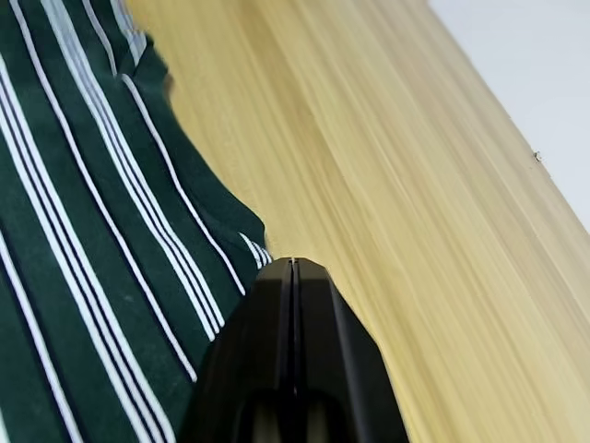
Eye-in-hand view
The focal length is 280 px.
Pixel (145, 214) vs pixel (544, 379): is the first one farther from the camera? -> Nope
What's the camera-distance offset of pixel (226, 192) beyond pixel (41, 291)? Give it in metres. Answer in a sentence. -> The camera's distance to pixel (226, 192) is greater than its distance to pixel (41, 291) by 0.065 m.
Let me check the distance from pixel (59, 349) to pixel (544, 379). Give it in metres. Answer in a sentence. -> In the real scene, pixel (59, 349) and pixel (544, 379) are separated by 0.382 m, point to point.
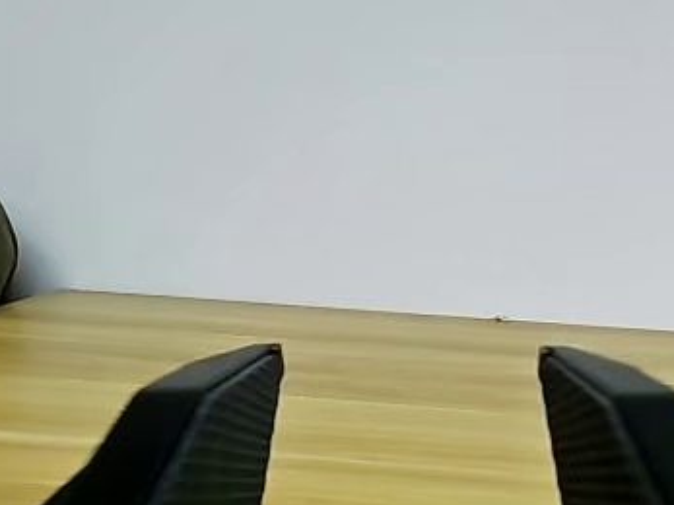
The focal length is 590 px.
Pixel (0, 496) vs pixel (385, 335): is the first one farther from the camera? -> Nope
What's the camera-distance offset of pixel (59, 269) beyond pixel (329, 467)? Give it in metres. Answer in a sentence. -> The camera's distance to pixel (59, 269) is greater than its distance to pixel (329, 467) by 0.530 m.
Let me check the distance from pixel (385, 335) to pixel (0, 496). Give it in metres. Answer in a sentence. -> In the real scene, pixel (385, 335) and pixel (0, 496) are separated by 0.457 m, point to point.
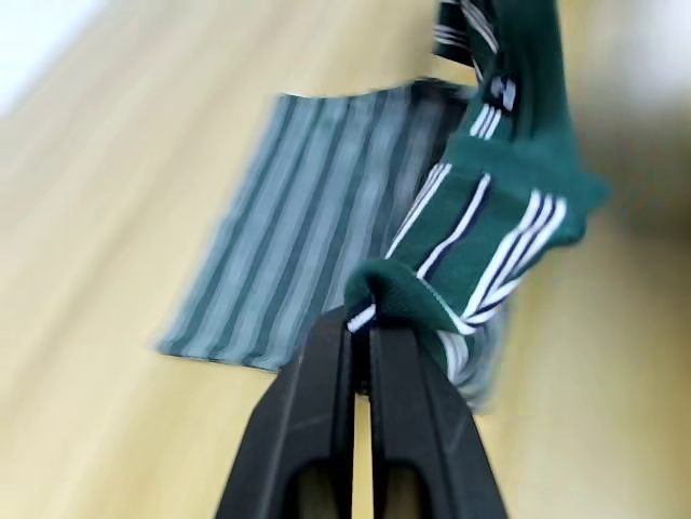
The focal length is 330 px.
Pixel (669, 348) vs pixel (135, 306): is the first one farther from the camera? -> Nope
What's the camera-distance offset of pixel (136, 502) beyond pixel (650, 447)? Give it in metres. Answer in a sentence. -> The camera's distance to pixel (136, 502) is greater than its distance to pixel (650, 447) by 0.063 m.
Let me check the distance from pixel (136, 502) to pixel (669, 348). Give it in metres. Answer in a sentence. -> In the real scene, pixel (136, 502) and pixel (669, 348) are separated by 0.359 m, point to point.
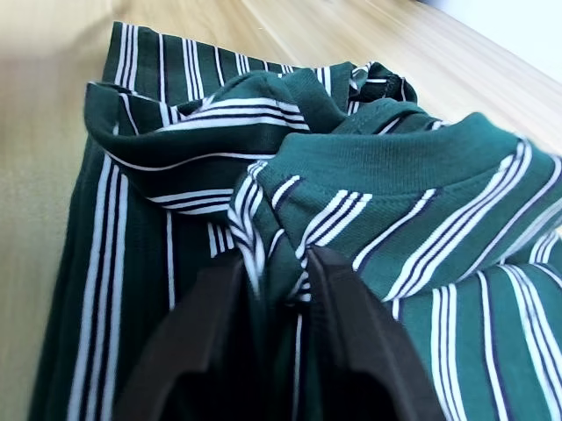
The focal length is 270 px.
Pixel (183, 168) vs pixel (111, 406): is the first one farther from the camera? -> Yep
What's the camera-distance offset of pixel (464, 107) beyond pixel (479, 232)? Give it in metres. Answer in a sentence. -> The camera's distance to pixel (464, 107) is greater than its distance to pixel (479, 232) by 0.190 m.
Let me check the distance from pixel (479, 232) to pixel (111, 406). Give it in metres. Answer in a sentence. -> In the real scene, pixel (479, 232) and pixel (111, 406) are separated by 0.139 m, point to point.
